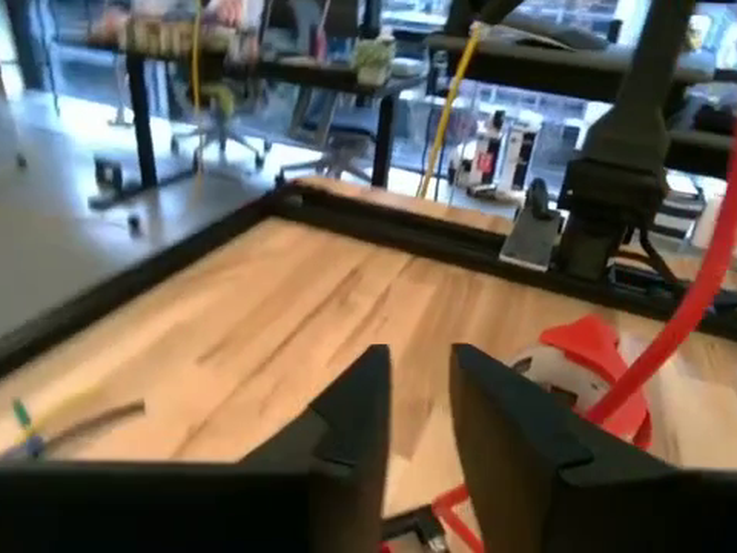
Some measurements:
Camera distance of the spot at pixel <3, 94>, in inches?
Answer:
About 154.9 inches.
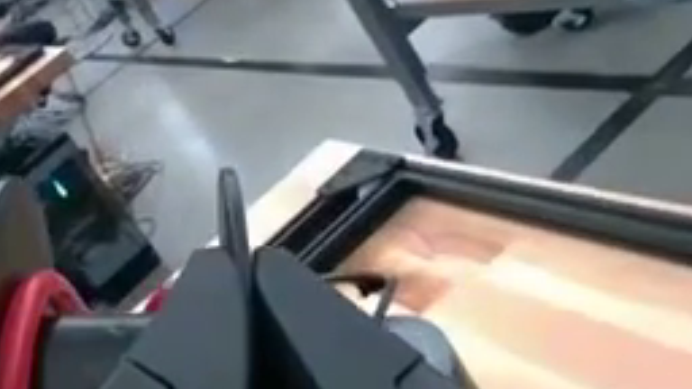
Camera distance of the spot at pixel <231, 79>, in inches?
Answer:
About 152.9 inches.
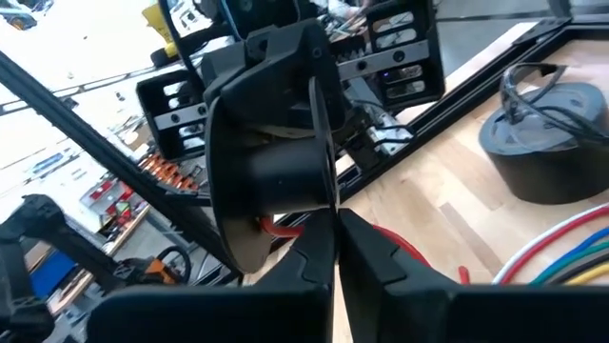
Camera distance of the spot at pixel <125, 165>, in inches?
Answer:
About 22.4 inches.
